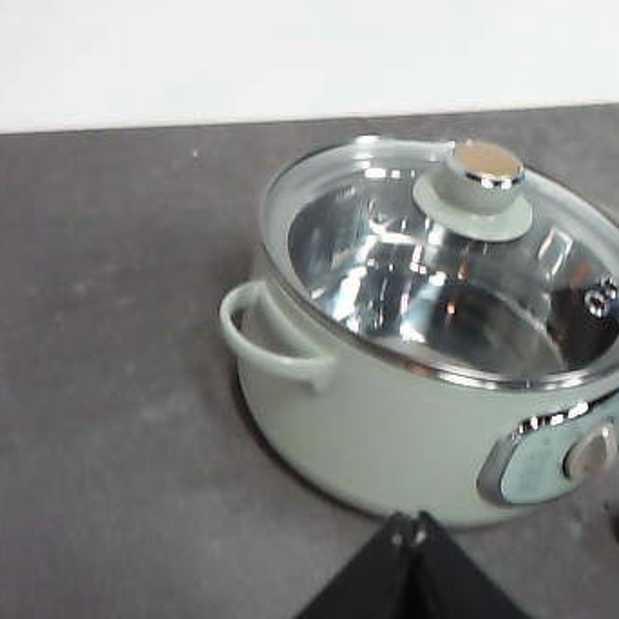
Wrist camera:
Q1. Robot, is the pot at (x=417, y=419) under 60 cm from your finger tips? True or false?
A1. True.

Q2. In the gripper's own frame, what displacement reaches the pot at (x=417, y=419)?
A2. 0.4 cm right, 9.4 cm down, 26.4 cm forward.

